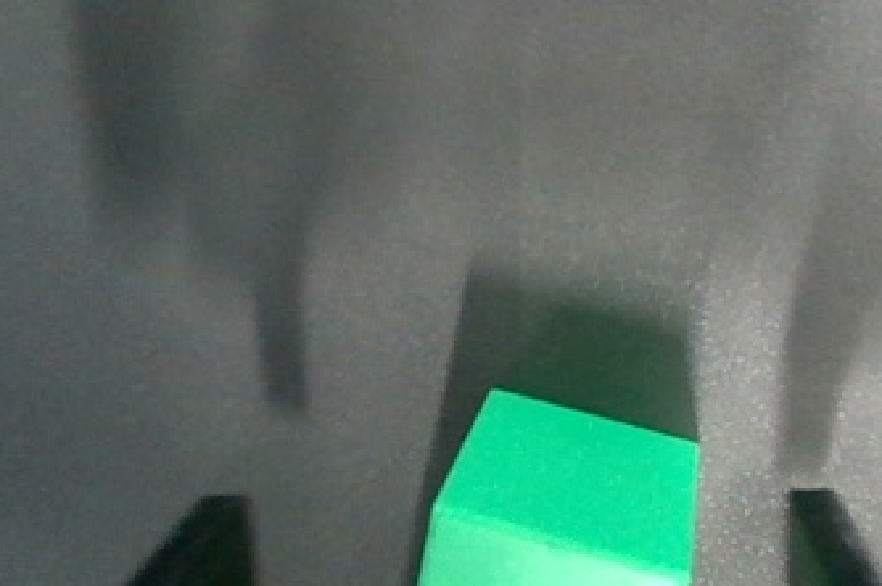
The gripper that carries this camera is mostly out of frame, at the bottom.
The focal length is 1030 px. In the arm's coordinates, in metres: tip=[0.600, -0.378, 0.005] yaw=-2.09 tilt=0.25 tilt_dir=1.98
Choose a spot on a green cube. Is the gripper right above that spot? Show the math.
Green cube: at (547, 576)
Spot straight below the gripper: (522, 569)
Offset right in the picture ≈ 0.010 m
Offset up in the picture ≈ 0.023 m
Picture right, in the arm's axes = (cos(yaw), sin(yaw)) = (cos(-2.09), sin(-2.09)) = (-0.496, -0.868)
Picture up, in the arm's axes = (-sin(yaw), cos(yaw)) = (0.868, -0.496)
Move = offset right × picture right + offset up × picture up = 0.010 × (-0.496, -0.868) + 0.023 × (0.868, -0.496) = (0.015, -0.020) m
Target = tip + move = (0.600, -0.378) + (0.015, -0.020) = (0.615, -0.398) m
Length of the move = √(0.015² + (-0.020)²) = 0.025 m
Lined up (within 0.02 m)? 0.025 ≥ 0.02, so no
